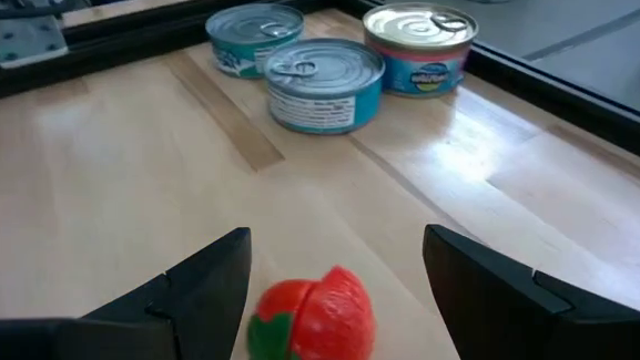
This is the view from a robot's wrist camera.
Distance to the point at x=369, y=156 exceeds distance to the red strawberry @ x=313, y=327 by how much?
approx. 12.2 centimetres

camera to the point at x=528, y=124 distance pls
approx. 25.8 centimetres

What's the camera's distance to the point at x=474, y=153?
approx. 23.6 centimetres

